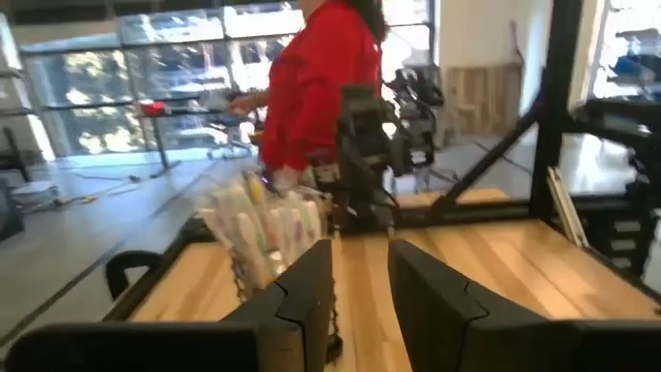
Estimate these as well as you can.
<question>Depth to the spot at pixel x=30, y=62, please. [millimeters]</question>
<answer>approx. 4266 millimeters</answer>
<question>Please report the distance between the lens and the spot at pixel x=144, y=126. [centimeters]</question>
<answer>approx. 446.5 centimeters</answer>
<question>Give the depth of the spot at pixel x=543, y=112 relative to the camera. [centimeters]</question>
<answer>approx. 60.2 centimeters</answer>
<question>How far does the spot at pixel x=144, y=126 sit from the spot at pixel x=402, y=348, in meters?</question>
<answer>approx. 4.948 meters</answer>
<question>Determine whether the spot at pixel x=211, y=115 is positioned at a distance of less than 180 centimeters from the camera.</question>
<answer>no</answer>
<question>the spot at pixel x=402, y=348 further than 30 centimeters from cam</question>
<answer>yes</answer>
